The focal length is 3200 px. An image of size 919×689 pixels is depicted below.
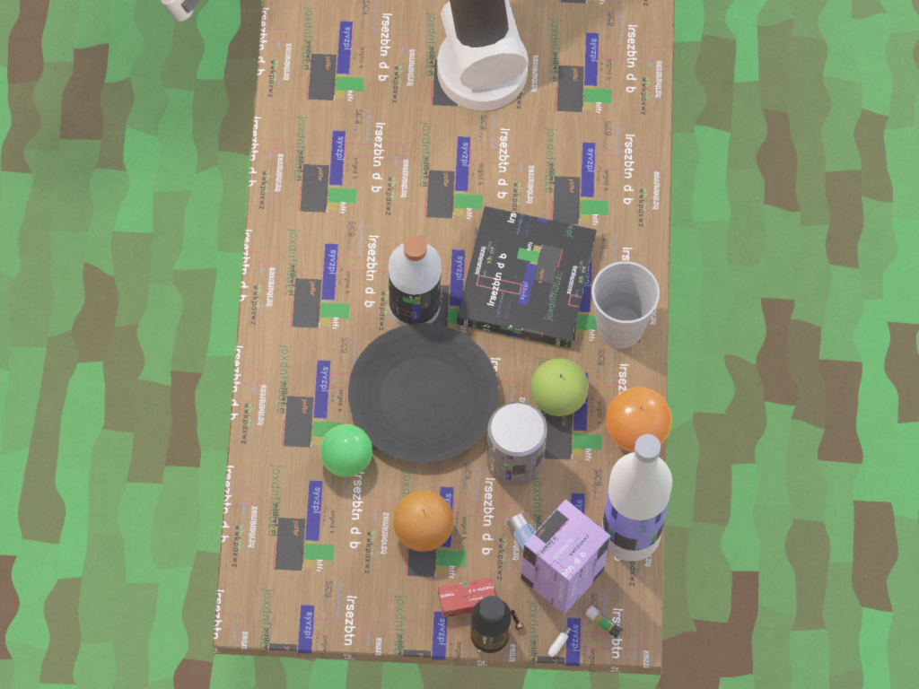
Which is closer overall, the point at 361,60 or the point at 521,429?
the point at 521,429

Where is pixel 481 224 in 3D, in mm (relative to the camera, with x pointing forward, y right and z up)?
(4202, 29, 158)

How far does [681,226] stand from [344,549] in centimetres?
121.5

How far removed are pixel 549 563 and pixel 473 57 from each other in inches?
27.79

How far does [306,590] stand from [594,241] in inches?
24.09

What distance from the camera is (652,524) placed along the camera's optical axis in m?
3.933

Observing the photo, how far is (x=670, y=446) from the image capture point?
4912mm

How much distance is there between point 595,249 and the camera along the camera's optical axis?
4.219 m

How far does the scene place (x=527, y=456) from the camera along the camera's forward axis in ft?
13.095

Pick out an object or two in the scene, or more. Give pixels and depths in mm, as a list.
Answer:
- battery [604, 622]: 3999 mm
- box [463, 596]: 4001 mm

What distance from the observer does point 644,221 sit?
4.237 metres

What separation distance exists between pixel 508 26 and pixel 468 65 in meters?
0.074

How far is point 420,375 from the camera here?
413.9 cm

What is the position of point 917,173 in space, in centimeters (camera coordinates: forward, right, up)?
(510.6, 73.2, 27.3)

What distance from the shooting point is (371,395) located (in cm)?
412.1

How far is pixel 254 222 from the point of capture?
4.226m

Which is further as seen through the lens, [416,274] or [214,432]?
[214,432]

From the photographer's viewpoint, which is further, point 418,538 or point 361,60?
point 361,60
